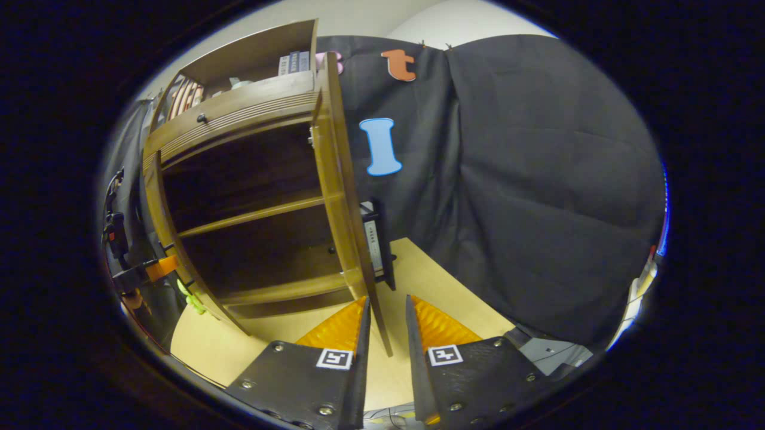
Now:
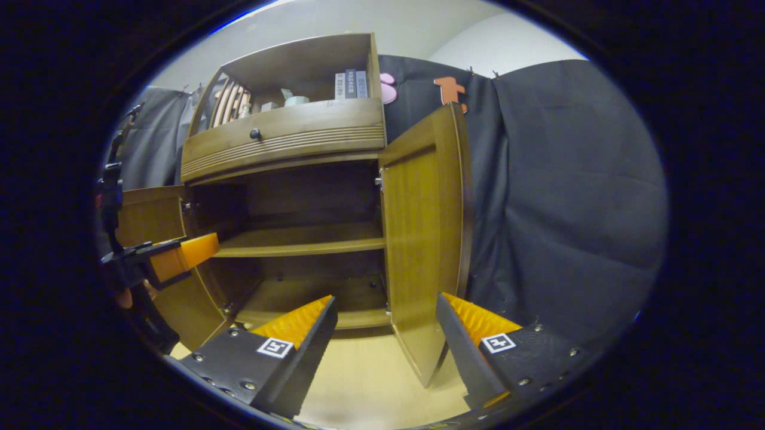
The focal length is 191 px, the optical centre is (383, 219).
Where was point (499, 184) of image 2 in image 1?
[452, 145]
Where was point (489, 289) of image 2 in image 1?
[456, 248]
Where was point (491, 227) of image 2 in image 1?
[448, 187]
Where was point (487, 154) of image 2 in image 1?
[438, 117]
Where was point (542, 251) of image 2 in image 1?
[502, 206]
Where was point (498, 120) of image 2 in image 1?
[448, 86]
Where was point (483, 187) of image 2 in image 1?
[435, 148]
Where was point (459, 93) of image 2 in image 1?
[407, 63]
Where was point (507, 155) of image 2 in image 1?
[459, 117]
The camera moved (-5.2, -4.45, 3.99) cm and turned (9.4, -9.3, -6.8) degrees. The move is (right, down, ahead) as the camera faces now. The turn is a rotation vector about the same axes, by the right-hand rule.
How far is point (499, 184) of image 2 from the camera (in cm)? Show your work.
Same point in image 1: (452, 145)
Lens distortion: too large to triangulate
Depth ≈ 94.3 cm
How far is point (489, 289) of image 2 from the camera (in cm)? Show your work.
Same point in image 1: (456, 248)
Lens distortion: too large to triangulate
Depth ≈ 105.5 cm
